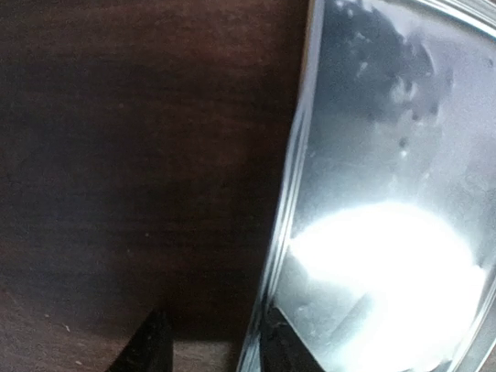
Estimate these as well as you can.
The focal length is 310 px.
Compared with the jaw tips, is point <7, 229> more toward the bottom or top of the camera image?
top
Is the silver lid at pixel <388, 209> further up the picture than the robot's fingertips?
yes
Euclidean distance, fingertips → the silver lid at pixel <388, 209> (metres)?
0.067 metres
